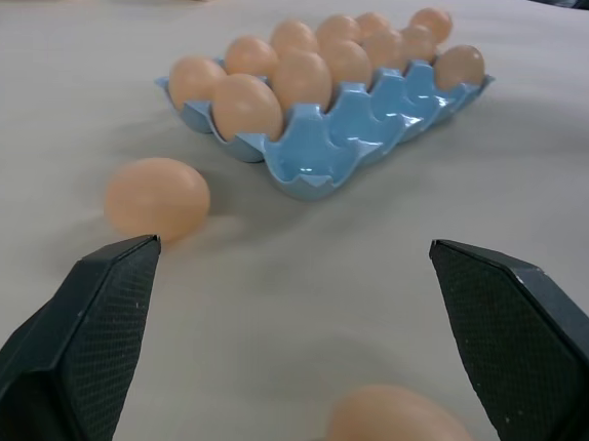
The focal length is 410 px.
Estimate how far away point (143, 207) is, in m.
0.17
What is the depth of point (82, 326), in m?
0.06
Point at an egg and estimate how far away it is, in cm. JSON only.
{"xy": [196, 75], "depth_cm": 24.6}
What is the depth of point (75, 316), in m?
0.06
